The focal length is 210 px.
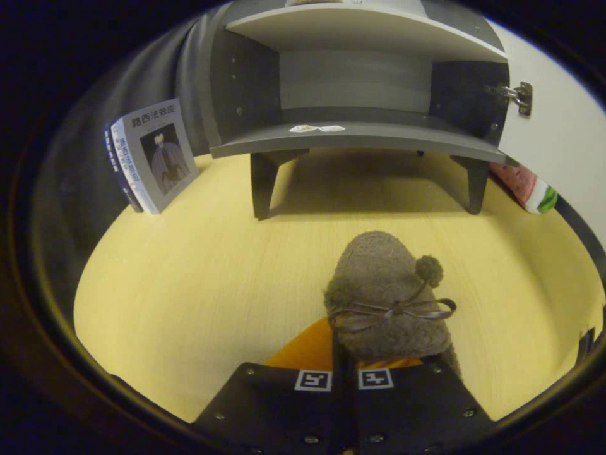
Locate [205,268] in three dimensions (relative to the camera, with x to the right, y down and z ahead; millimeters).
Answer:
(-126, 56, 238)

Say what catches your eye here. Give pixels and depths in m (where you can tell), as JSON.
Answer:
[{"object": "bow", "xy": [393, 311]}, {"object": "open grey shoe cabinet", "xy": [356, 136], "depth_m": 0.184}]

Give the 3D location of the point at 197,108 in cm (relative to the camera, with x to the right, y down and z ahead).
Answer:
(-42.1, -49.6, 56.5)

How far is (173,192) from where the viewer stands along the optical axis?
1.294 feet

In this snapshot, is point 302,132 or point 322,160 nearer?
point 302,132

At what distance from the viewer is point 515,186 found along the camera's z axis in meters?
0.253

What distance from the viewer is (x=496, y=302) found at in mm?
139

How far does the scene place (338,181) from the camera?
35.2 cm

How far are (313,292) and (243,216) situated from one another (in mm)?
174

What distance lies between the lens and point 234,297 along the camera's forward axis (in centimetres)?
20.3

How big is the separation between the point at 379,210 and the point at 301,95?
14.15 inches

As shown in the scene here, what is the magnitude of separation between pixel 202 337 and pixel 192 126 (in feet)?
2.595

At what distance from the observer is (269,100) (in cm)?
31.9

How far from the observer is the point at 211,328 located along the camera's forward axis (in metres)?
0.175

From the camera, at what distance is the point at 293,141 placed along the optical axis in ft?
0.637

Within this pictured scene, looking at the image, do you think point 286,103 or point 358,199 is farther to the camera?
point 286,103

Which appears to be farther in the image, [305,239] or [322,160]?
[322,160]

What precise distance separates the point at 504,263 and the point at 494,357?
152 mm
